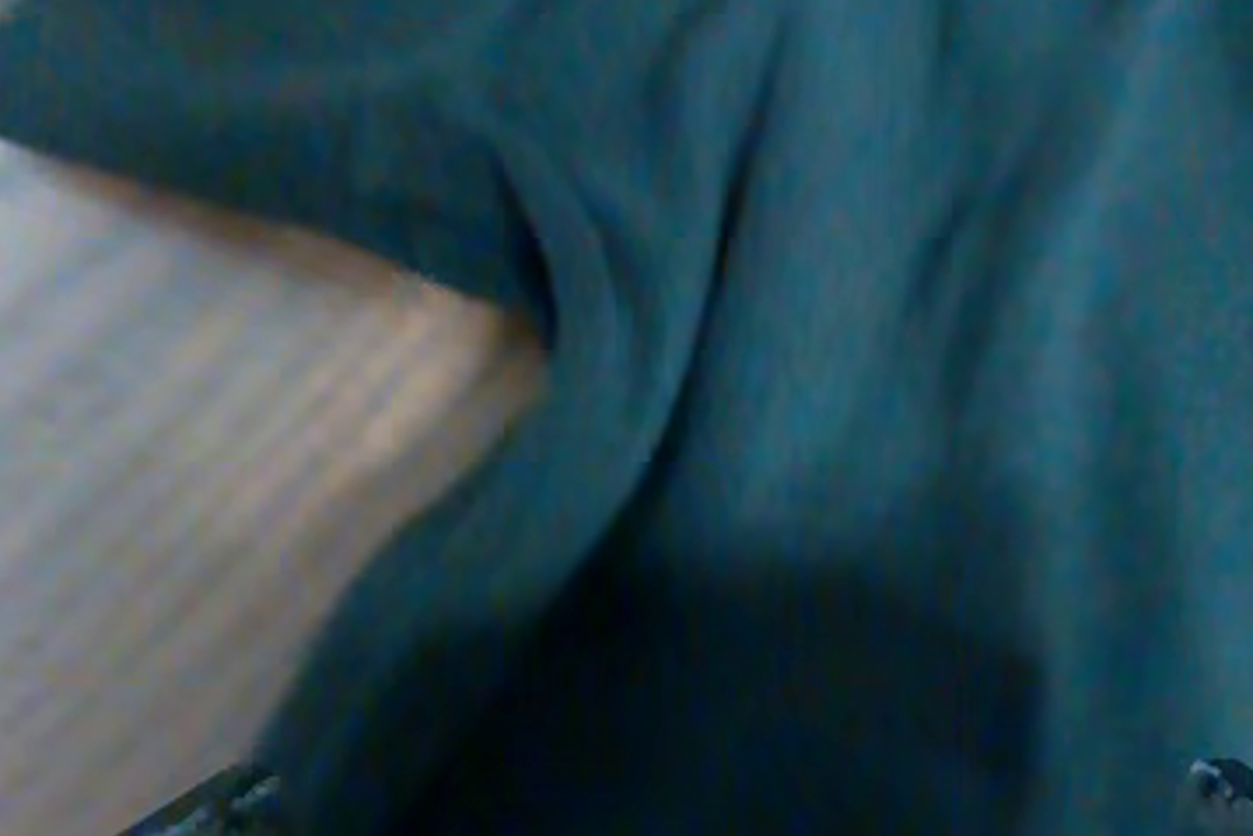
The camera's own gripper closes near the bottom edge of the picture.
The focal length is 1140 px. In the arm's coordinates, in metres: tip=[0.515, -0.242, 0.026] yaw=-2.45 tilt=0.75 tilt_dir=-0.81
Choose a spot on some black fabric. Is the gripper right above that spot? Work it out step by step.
Black fabric: at (1135, 187)
Spot straight below the gripper: (744, 809)
Error right in the image ≈ 0.046 m
Error up in the image ≈ 0.071 m
Image right, in the arm's axes = (cos(yaw), sin(yaw)) = (cos(-2.45), sin(-2.45)) = (-0.770, -0.638)
Image up, in the arm's axes = (-sin(yaw), cos(yaw)) = (0.638, -0.770)
Move = error right × image right + error up × image up = 0.046 × (-0.770, -0.638) + 0.071 × (0.638, -0.770) = (0.010, -0.084) m
Goal = tip + move = (0.515, -0.242) + (0.010, -0.084) = (0.525, -0.326) m
Distance to move = √(0.010² + (-0.084)²) = 0.085 m
Lined up (within 0.02 m)? 0.085 ≥ 0.02, so no
